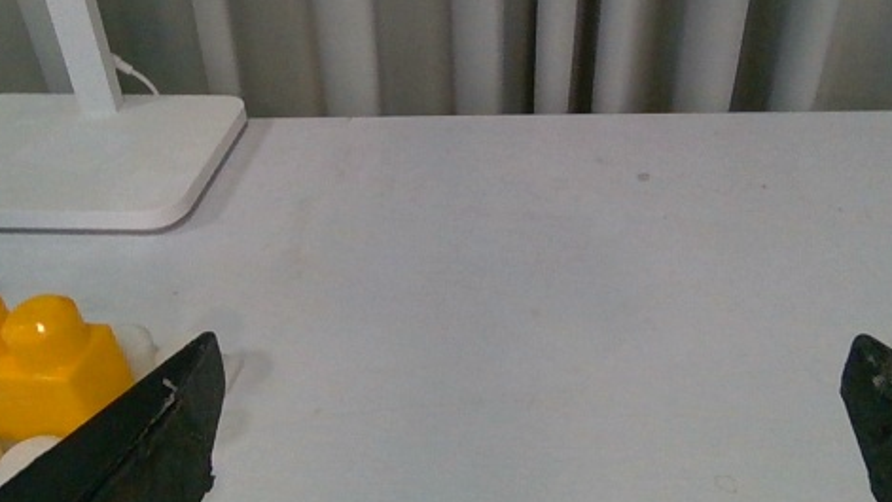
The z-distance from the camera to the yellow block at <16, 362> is 265 mm.
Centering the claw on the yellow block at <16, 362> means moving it 165 mm left and 118 mm down.
